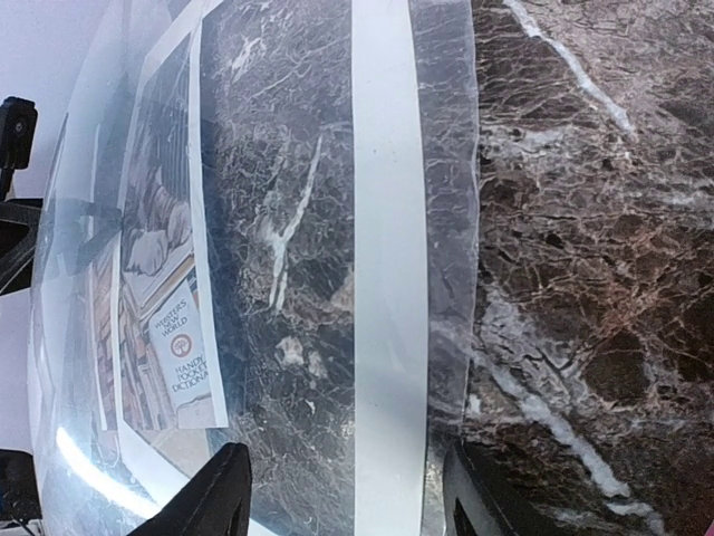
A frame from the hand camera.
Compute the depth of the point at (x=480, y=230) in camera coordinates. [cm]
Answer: Close to 9.8 cm.
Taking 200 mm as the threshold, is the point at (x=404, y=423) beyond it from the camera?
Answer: no
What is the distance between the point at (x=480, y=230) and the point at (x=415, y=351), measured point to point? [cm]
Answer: Close to 3.9 cm.
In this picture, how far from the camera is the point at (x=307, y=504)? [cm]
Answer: It's about 13.2 cm away.
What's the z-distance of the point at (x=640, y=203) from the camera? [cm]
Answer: Estimated at 7.0 cm.
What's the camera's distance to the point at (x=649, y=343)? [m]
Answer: Depth: 0.067 m.
